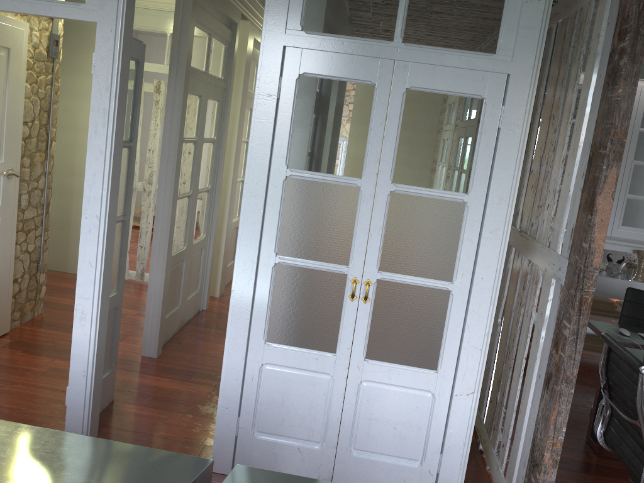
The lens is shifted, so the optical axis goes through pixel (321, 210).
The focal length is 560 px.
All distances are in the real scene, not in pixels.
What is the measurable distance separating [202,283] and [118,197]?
220 cm

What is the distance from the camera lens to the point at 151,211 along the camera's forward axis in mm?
5752

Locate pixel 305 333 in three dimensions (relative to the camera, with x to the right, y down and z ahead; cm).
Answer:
(-8, 61, 278)

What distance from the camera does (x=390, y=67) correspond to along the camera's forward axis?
2.56 meters

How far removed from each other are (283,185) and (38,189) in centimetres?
265

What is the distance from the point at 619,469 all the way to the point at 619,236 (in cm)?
258

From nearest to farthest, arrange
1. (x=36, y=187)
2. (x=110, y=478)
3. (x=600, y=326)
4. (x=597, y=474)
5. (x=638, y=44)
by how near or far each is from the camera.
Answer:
(x=110, y=478), (x=638, y=44), (x=597, y=474), (x=600, y=326), (x=36, y=187)

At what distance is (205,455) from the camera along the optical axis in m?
3.03

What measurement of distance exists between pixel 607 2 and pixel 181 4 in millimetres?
2631

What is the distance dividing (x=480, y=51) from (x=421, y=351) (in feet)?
4.75

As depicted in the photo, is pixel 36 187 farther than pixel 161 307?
Yes

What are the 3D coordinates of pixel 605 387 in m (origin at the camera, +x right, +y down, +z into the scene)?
(1.41, 0.88, 2.78)

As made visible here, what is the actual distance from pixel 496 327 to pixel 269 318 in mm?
1602

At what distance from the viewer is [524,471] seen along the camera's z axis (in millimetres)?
2667

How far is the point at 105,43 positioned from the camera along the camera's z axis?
8.76 ft

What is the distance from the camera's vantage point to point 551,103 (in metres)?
3.12

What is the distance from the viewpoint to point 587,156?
247cm

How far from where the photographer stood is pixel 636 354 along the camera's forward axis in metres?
3.42

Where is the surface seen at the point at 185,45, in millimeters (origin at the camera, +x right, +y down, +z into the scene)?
(-937, -1134, 3832)

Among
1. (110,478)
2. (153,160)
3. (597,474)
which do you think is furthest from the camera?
(153,160)

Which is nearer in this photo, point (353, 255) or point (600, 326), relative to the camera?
point (353, 255)

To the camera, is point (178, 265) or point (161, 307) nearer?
point (161, 307)

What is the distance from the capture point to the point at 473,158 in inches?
102
